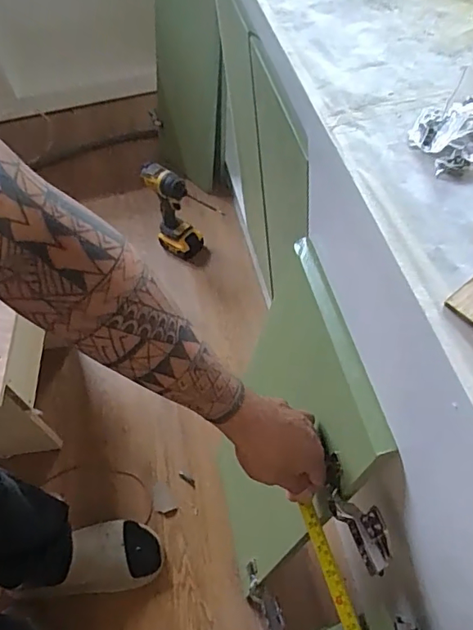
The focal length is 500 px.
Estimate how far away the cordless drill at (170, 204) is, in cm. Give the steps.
Edge pixels: (158, 163), (186, 261)
True size ≈ 27.2 cm
Size in the image = √((186 - 158)² + (261 - 163)²) = 102 px
Depth = focal length · true size / size in the image = 500 · 27.2 / 102 = 133.3 cm
